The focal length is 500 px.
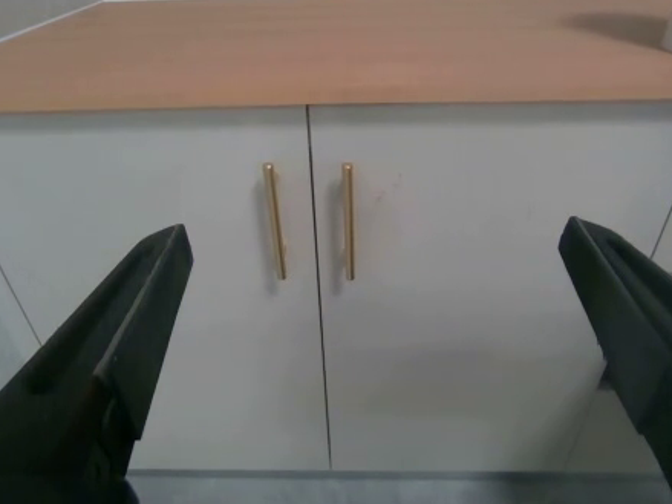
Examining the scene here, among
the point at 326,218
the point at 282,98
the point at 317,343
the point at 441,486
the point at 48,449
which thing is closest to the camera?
the point at 48,449

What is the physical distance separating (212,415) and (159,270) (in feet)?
2.18

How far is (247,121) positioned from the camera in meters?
0.45

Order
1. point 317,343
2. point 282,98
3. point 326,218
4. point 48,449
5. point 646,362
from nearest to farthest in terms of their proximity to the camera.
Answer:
point 48,449
point 646,362
point 282,98
point 326,218
point 317,343

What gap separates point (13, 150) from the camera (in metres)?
0.47

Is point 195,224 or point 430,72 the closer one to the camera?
point 430,72

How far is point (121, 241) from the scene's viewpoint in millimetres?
534

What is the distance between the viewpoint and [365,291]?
0.57 m

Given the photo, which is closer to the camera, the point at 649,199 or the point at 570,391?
the point at 649,199

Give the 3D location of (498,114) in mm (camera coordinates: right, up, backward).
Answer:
(144, 122, -441)

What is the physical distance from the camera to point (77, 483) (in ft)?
0.23

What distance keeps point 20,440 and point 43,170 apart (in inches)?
19.53

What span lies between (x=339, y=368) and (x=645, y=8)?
64.7 centimetres

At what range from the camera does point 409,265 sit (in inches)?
21.51

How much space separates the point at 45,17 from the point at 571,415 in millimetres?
916

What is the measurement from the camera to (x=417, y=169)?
0.47 meters

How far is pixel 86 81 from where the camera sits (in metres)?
0.46

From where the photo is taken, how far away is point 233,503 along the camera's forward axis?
2.744ft

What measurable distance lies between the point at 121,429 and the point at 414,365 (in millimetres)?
588

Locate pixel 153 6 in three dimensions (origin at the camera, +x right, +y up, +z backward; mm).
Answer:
(-293, 394, -807)

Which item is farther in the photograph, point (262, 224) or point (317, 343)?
point (317, 343)

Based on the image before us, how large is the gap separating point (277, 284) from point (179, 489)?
20.30 inches

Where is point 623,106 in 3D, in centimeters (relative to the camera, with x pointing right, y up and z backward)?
(25.3, 12.8, -43.4)
